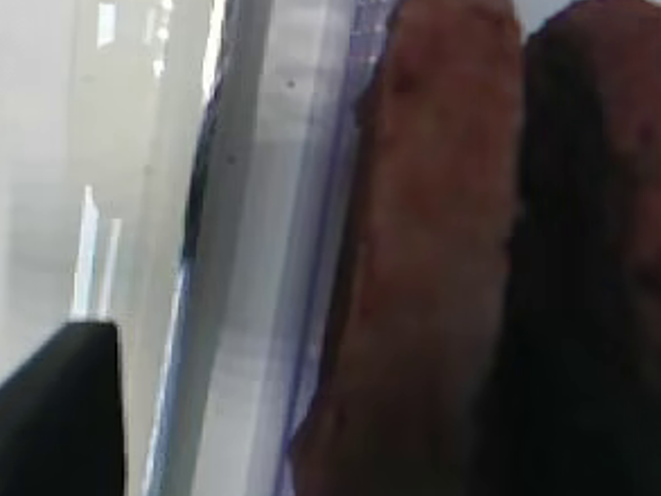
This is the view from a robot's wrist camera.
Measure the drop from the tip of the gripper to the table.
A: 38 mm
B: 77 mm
B
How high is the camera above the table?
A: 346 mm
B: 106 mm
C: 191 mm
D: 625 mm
C
